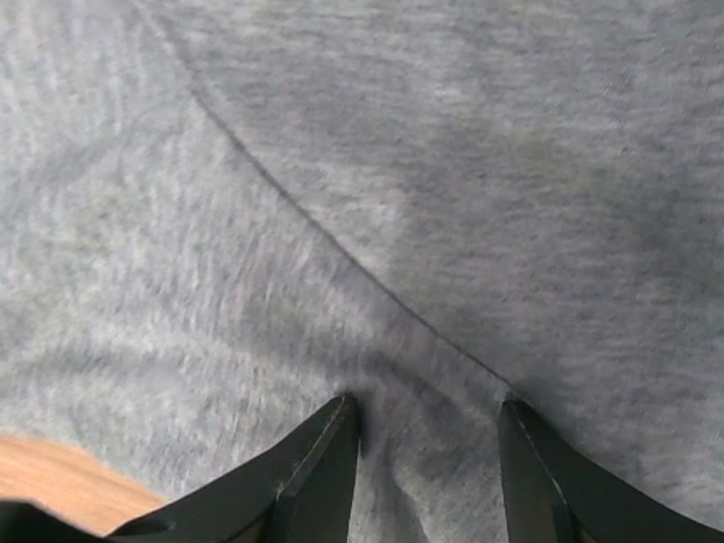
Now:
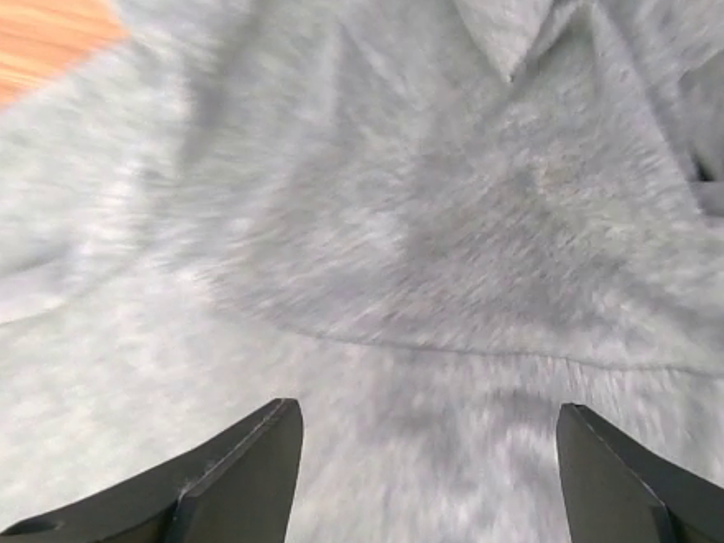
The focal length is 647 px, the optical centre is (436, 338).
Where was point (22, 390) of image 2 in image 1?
out of view
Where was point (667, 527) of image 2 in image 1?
on the gripper
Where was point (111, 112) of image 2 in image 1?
out of view
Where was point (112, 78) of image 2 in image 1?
out of view
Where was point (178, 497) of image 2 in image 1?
on the gripper
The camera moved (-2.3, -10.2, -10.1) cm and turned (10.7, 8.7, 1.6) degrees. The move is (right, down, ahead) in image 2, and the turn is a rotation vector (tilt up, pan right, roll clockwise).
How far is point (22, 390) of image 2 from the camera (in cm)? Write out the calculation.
In image 1: out of view, so can't triangulate
Depth by eye ≈ 25.1 cm
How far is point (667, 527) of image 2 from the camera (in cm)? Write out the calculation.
In image 1: it moves with the camera, so can't triangulate
Depth by eye ≈ 8.0 cm
